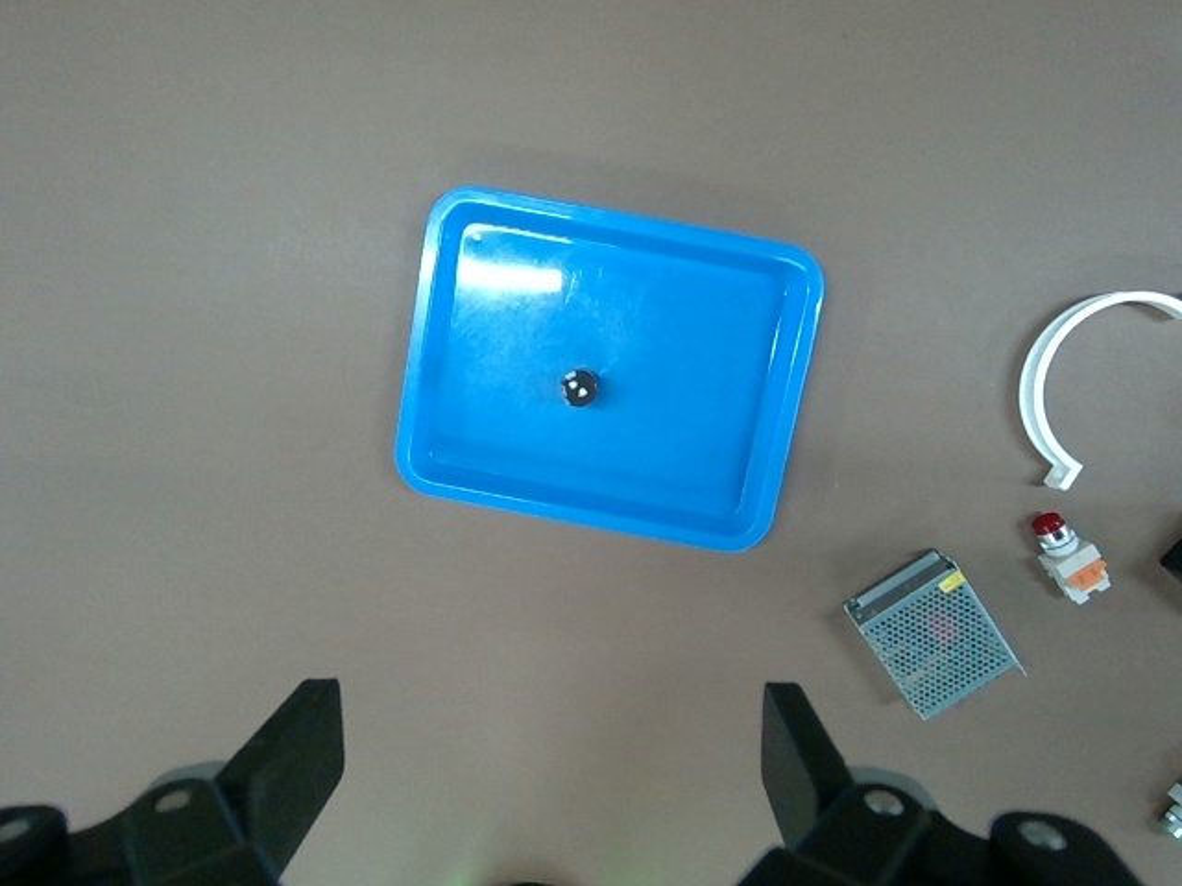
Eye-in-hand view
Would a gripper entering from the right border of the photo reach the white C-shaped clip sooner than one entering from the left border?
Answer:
Yes
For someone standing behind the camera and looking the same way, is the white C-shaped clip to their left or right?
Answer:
Right
